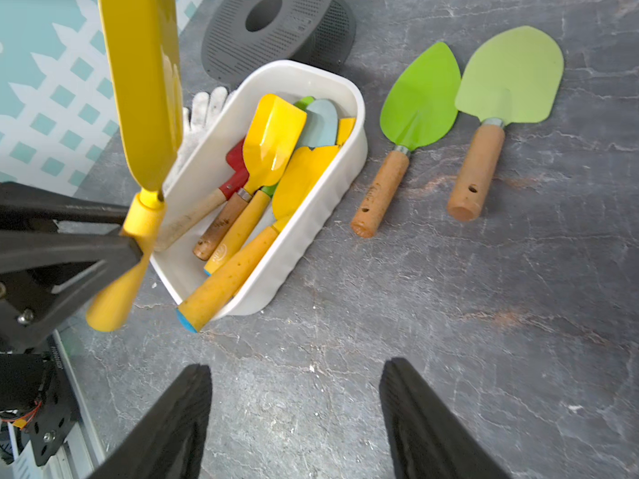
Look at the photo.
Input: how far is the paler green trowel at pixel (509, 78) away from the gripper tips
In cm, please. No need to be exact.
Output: 31cm
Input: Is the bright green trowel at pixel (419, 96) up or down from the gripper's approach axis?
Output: up
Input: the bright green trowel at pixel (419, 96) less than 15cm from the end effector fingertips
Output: no
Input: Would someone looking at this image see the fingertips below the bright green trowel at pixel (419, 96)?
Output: yes
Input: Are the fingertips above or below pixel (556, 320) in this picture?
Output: below
